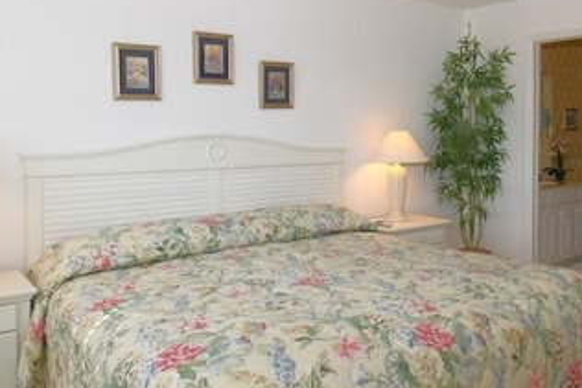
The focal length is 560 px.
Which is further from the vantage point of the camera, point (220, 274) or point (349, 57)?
point (349, 57)

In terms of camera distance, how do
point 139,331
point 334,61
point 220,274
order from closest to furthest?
point 139,331 < point 220,274 < point 334,61

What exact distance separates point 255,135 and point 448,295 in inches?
78.4

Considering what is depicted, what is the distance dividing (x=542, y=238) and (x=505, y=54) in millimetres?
1637

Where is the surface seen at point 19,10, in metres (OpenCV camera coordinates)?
(-1.33, -0.92, 2.95)

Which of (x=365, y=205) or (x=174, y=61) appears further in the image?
(x=365, y=205)

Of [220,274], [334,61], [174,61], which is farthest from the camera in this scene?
[334,61]

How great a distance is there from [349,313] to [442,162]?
9.35 feet

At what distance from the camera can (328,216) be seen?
3.49m

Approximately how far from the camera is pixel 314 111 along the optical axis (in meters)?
3.98

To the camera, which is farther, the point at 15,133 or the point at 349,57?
the point at 349,57

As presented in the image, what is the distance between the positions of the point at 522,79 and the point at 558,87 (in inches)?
66.6

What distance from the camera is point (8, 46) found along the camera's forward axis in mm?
2944

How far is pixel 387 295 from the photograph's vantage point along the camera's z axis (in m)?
2.13

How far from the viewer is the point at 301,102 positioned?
391 centimetres

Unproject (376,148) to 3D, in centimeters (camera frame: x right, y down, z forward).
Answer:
(68, -36, 434)

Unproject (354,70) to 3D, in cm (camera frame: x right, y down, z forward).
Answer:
(49, -93, 416)

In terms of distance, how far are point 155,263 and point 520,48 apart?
3.27 meters

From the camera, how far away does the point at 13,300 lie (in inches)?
102

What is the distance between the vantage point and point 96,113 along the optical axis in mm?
3202

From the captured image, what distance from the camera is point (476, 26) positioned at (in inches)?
184

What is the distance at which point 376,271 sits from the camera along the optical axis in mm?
2511

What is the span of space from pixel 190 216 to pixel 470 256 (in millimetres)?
1659
